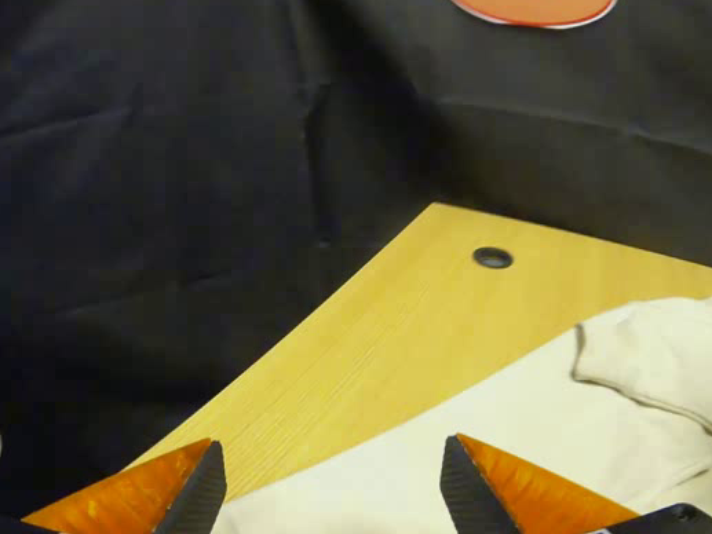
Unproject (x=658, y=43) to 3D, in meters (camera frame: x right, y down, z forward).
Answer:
(0.408, -0.338, 0.411)

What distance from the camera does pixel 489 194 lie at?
67.2cm

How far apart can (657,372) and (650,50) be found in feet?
1.529

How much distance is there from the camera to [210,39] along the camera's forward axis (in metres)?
0.596

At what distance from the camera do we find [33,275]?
610mm

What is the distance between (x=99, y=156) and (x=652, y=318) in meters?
0.793

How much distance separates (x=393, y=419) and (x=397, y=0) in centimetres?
65.2

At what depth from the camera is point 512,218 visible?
67.3 centimetres

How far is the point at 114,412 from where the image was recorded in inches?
32.11

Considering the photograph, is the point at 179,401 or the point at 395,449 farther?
the point at 179,401

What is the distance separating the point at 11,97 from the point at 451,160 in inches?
28.03

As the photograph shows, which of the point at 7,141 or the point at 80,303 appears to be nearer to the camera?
the point at 7,141

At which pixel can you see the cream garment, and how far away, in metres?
[423,479], 0.252 metres

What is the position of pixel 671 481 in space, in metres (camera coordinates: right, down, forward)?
(0.221, 0.167, 0.212)

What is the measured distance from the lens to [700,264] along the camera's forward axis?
1.671ft

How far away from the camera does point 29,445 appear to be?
0.721m

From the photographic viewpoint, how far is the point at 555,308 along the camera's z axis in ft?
1.426

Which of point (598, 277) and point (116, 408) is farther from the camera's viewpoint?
point (116, 408)
